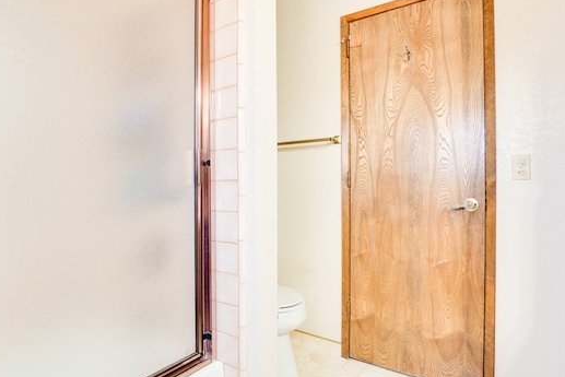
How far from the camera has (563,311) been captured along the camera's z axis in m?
1.41

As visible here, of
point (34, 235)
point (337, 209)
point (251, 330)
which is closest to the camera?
point (34, 235)

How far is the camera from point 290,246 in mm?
2234

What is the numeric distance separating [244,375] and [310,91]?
162 cm

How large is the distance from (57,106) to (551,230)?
1822 mm

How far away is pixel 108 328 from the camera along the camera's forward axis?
34.5 inches

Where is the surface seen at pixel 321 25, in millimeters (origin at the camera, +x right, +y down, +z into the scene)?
(241, -989, 2086)

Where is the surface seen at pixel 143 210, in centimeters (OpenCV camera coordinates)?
(-38, 6, 95)

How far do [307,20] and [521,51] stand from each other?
46.9 inches

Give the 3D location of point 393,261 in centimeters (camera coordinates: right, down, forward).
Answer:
(60, 40, 183)

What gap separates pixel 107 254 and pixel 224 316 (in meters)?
0.43

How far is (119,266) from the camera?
0.90 meters

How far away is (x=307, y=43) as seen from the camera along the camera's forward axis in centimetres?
214

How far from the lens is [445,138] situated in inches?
66.2

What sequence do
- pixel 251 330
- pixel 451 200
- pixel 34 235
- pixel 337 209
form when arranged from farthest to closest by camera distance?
1. pixel 337 209
2. pixel 451 200
3. pixel 251 330
4. pixel 34 235

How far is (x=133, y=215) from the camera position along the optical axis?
0.93m

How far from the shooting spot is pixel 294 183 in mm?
2209

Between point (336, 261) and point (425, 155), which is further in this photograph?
point (336, 261)

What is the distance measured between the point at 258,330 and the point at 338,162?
119 cm

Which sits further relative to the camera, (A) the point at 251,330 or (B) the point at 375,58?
(B) the point at 375,58

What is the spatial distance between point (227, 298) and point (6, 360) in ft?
1.83

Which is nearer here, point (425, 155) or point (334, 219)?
point (425, 155)

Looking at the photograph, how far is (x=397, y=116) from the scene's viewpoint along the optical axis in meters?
1.81
